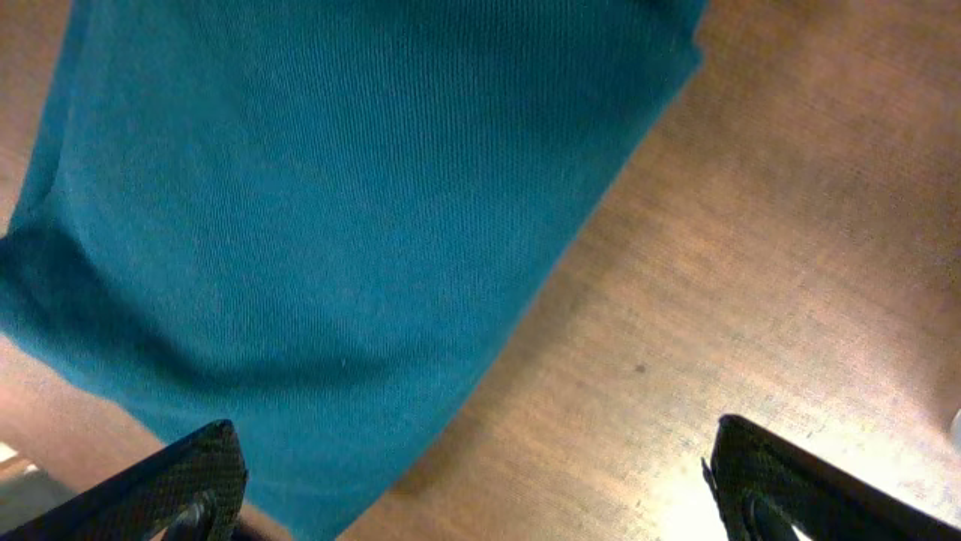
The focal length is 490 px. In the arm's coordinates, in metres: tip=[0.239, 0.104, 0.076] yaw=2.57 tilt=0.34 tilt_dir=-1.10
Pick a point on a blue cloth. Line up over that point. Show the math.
Blue cloth: pixel (325, 167)
Spot straight below the gripper: (550, 299)
Gap right in the picture ≈ -0.053 m
Gap up in the picture ≈ 0.049 m
Picture right, in the arm's axes = (cos(yaw), sin(yaw)) = (cos(2.57), sin(2.57)) = (-0.841, 0.541)
Picture up, in the arm's axes = (-sin(yaw), cos(yaw)) = (-0.541, -0.841)
Move = gap right × picture right + gap up × picture up = -0.053 × (-0.841, 0.541) + 0.049 × (-0.541, -0.841) = (0.018, -0.070) m
Goal = tip + move = (0.239, 0.104) + (0.018, -0.070) = (0.257, 0.034) m
Length of the move = √(0.018² + (-0.070)²) = 0.072 m
Lined up already (within 0.02 m)? 0.072 ≥ 0.02, so no
